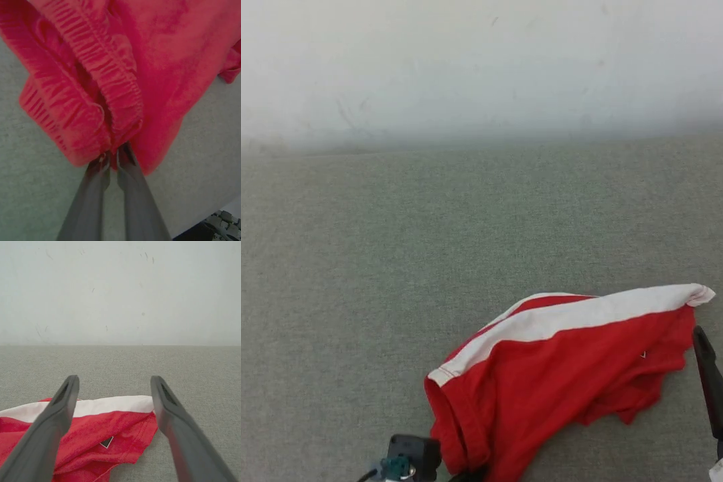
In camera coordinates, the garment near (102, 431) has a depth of 221mm.
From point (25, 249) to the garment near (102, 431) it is 556mm.
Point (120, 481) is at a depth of 209mm.
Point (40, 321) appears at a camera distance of 636mm.
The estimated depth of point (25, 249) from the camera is 503mm.
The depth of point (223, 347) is 458mm.
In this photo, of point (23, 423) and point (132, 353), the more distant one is point (132, 353).
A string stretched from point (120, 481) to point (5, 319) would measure 677mm.
